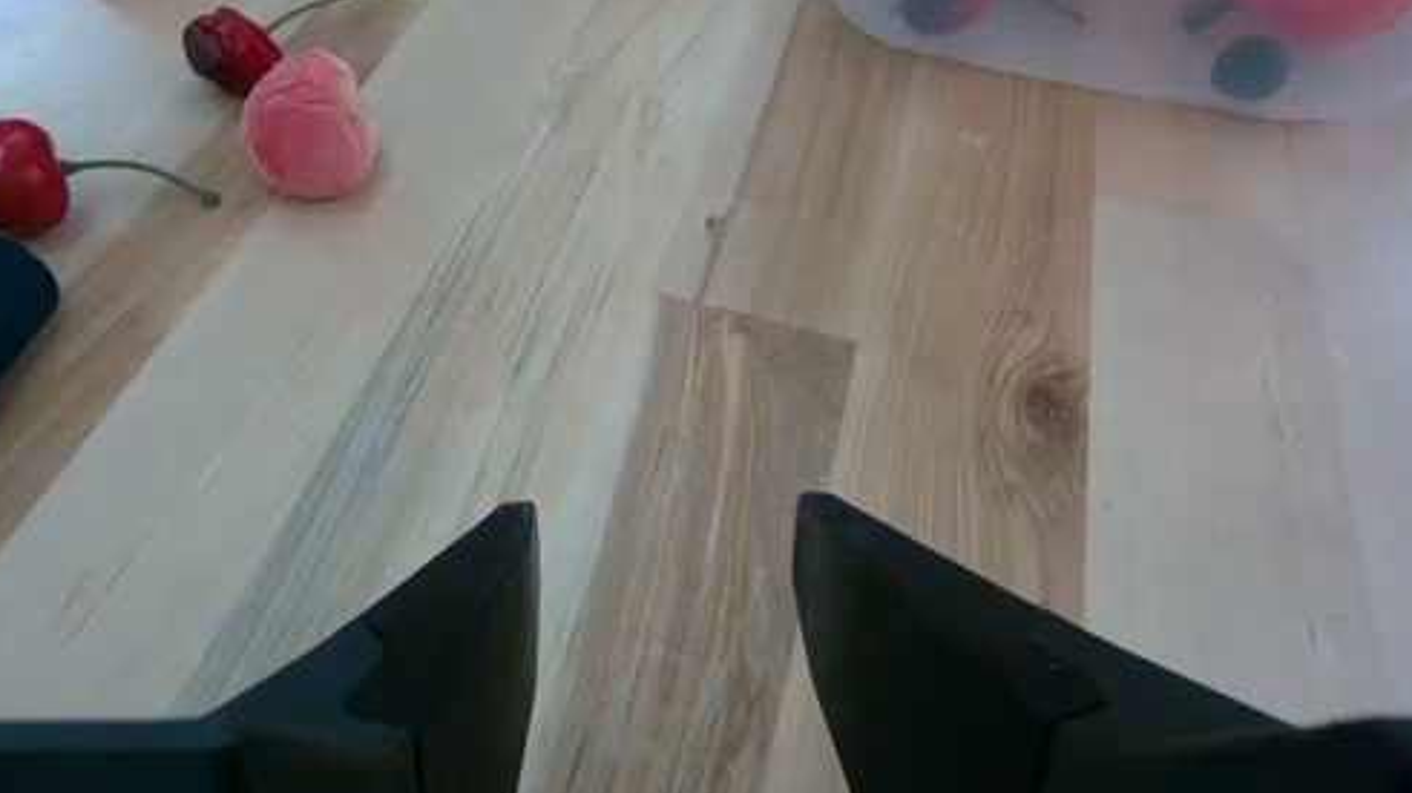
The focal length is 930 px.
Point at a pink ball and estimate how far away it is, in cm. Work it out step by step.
Location: (309, 127)
Edge pixels: (282, 61), (332, 195)
Apparent span = √((332 - 282)² + (195 - 61)²) = 143 px
Real span ≈ 3.0 cm
Depth = focal length · real span / apparent span = 930 · 3.0 / 143 = 19.5 cm
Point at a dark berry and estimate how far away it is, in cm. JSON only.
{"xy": [1252, 61], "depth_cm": 21.6}
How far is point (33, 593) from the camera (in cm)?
15.2
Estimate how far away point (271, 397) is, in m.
0.176
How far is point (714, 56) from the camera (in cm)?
24.3
